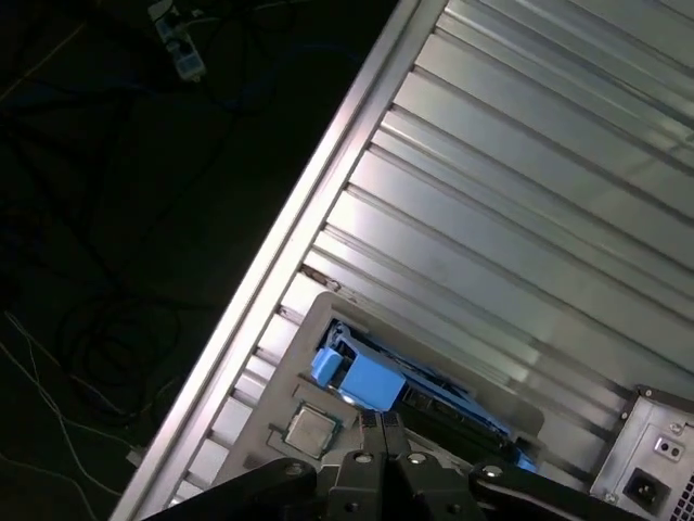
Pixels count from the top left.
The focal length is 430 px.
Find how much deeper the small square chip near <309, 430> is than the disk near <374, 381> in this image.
14 centimetres
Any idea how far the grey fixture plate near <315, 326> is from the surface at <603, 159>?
29 centimetres
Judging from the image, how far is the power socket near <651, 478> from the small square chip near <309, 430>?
26 centimetres
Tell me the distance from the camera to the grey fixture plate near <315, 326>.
35 centimetres
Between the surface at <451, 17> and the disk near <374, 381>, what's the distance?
33 centimetres
